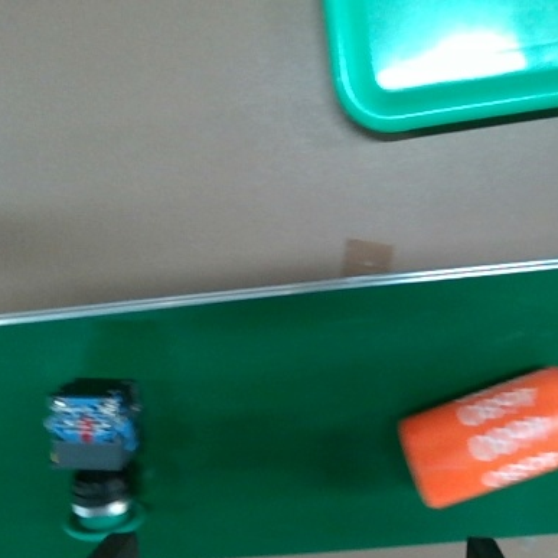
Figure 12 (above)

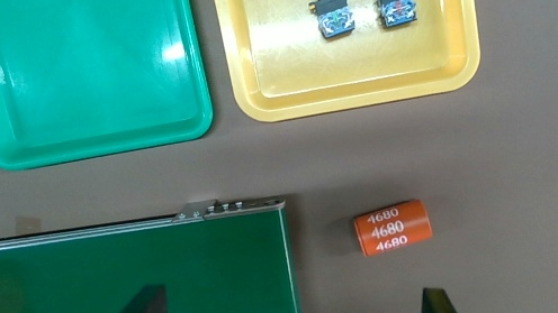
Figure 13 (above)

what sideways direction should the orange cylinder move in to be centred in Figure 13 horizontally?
Left
